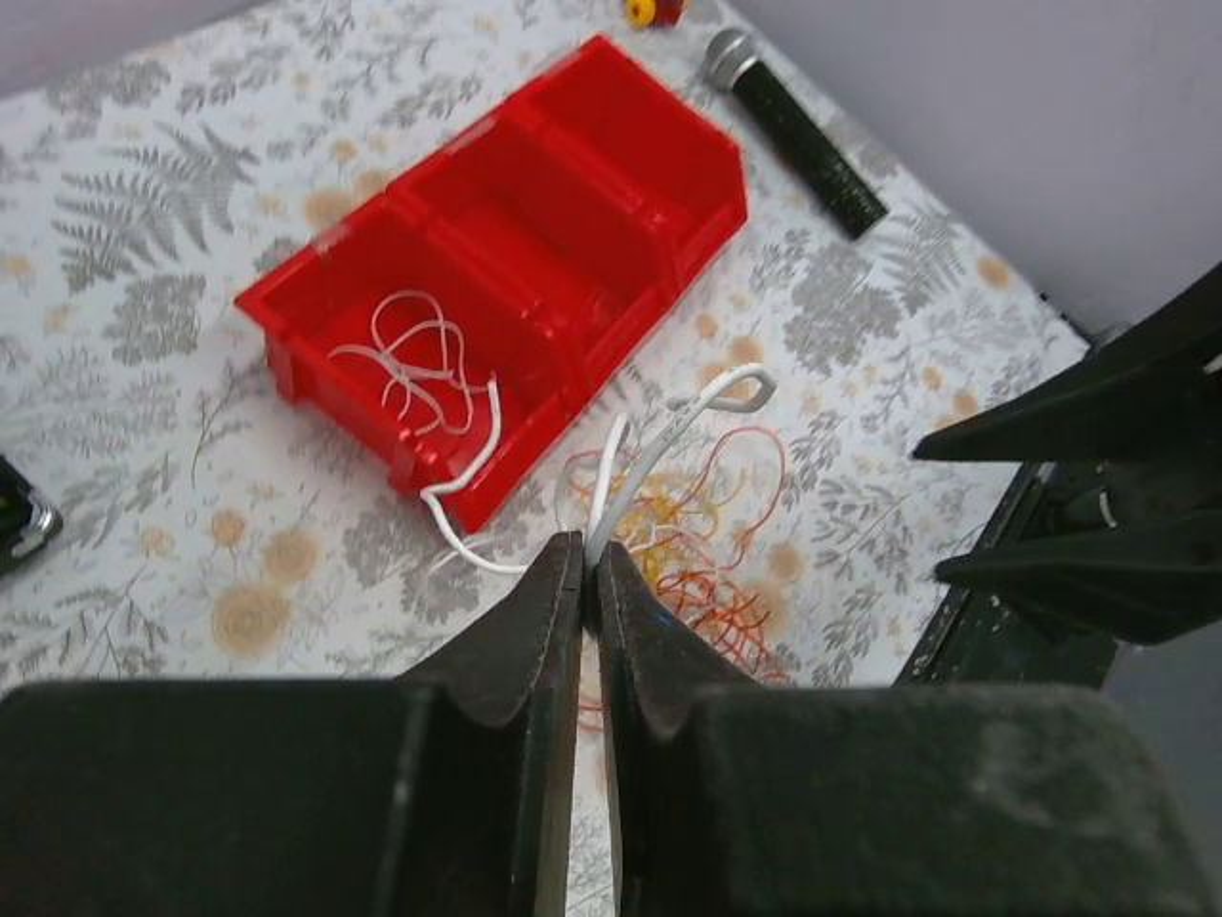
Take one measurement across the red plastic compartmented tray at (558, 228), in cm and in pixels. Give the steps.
Actual size ≈ 18.2 cm
Edges: (401, 177), (618, 364)
Apparent size = √((618 - 401)² + (364 - 177)²) = 286 px
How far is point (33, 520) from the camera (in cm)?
36.9
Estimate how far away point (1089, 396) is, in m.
0.27
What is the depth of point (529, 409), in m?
0.52
